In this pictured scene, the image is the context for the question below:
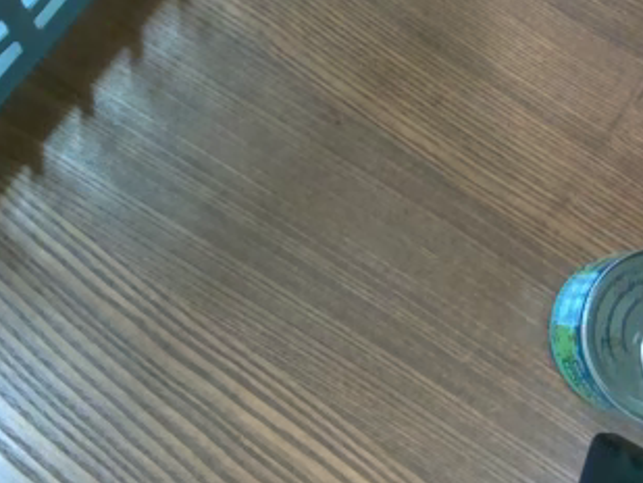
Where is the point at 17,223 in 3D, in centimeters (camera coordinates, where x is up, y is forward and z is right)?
(0.8, 30.1, -14.2)

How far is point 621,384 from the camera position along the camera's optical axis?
0.292 m

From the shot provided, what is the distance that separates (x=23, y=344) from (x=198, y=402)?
8.4 cm

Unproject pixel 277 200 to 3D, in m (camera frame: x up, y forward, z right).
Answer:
(0.019, 0.316, -0.021)

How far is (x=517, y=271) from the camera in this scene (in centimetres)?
32.5

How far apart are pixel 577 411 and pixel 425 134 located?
0.144m

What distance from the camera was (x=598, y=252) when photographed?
0.330 m

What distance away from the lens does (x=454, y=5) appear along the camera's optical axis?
1.105ft

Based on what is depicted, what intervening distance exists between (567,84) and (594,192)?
0.054 meters

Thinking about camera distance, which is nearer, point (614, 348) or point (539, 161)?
point (614, 348)

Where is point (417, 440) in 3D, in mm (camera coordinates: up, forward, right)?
(-89, 311, 42)

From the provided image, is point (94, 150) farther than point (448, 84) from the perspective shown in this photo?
No

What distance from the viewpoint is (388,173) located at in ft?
1.061

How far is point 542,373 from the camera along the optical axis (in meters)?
0.320

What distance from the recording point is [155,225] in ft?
1.011

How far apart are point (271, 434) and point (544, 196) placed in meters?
0.168

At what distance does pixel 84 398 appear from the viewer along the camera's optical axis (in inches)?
11.66

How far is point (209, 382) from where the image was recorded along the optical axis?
0.303m

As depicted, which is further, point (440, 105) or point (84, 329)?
point (440, 105)

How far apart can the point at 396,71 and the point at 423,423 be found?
0.165m

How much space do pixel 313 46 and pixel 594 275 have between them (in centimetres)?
16.3
